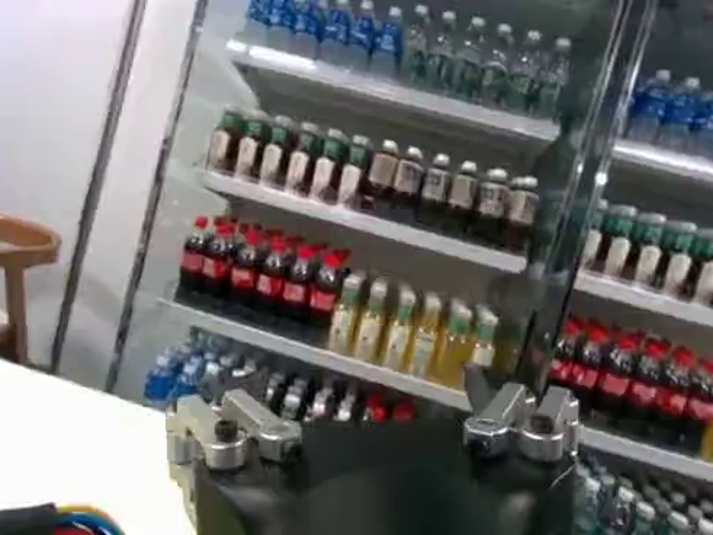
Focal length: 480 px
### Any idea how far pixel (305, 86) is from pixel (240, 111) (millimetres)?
188 mm

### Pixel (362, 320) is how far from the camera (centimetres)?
121.2 cm

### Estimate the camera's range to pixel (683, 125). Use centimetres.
117.1 cm

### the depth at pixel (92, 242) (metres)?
1.902 m

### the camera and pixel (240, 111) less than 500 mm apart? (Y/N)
N

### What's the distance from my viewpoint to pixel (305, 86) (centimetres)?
130.1 cm

